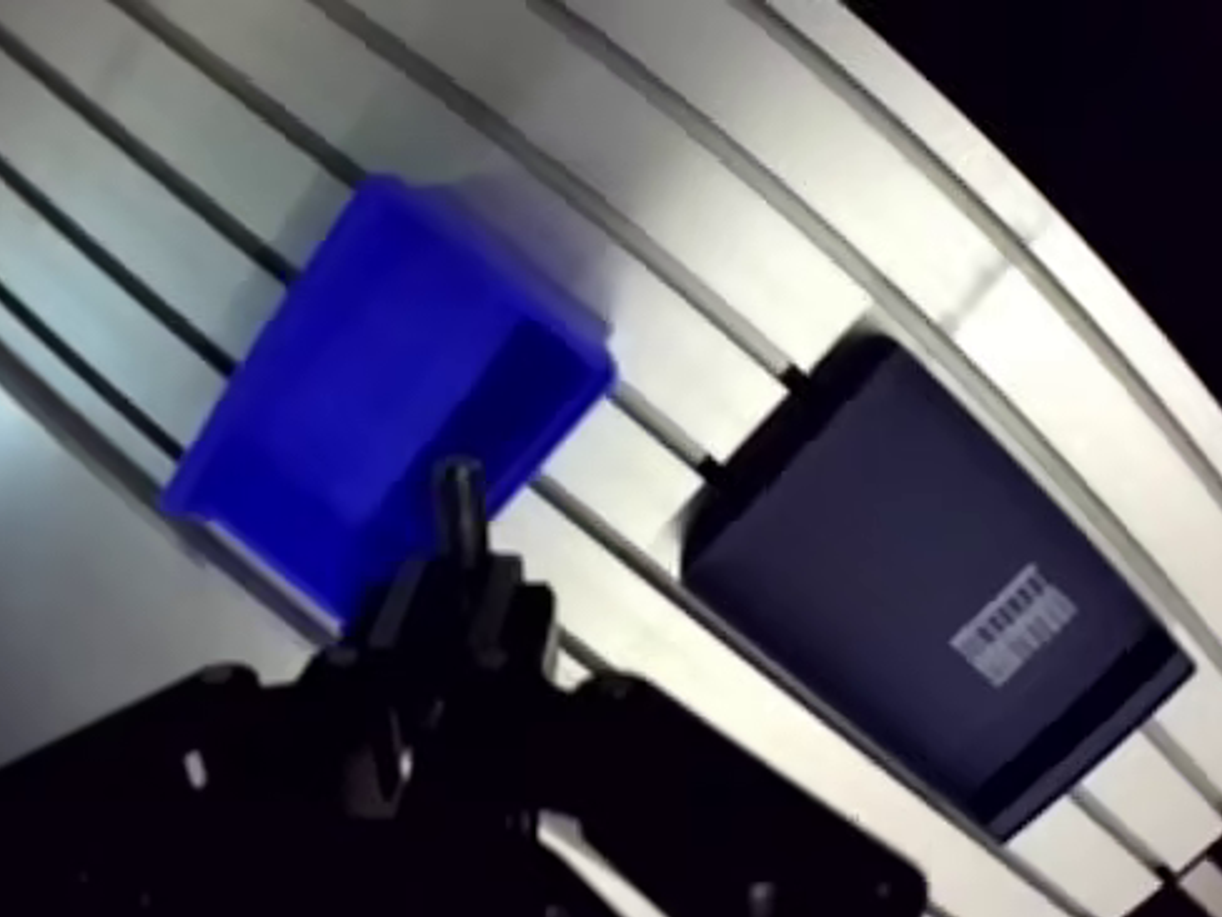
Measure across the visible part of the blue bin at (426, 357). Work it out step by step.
Real size ≈ 10.1 cm
Edges: (266, 326), (512, 493)
Size in the image = √((512 − 266)² + (493 − 326)²) = 297 px
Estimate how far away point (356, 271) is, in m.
0.36
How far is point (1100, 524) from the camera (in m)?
0.39
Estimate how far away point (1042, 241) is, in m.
0.35
